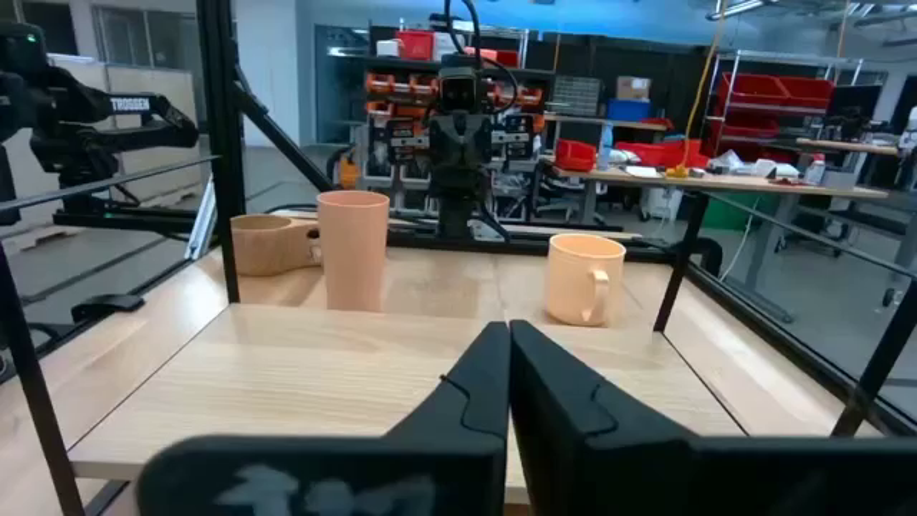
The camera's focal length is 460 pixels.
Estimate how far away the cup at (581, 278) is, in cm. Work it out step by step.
True span ≈ 8.2 cm
Endpoints: (546, 277), (620, 281)
Apparent span = √((620 - 546)² + (281 - 277)²) = 74 px
Depth = focal length × true span / apparent span = 460 × 8.2 / 74 = 51.0 cm
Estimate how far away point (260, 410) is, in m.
0.291
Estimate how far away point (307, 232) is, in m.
0.624
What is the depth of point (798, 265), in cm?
360.6
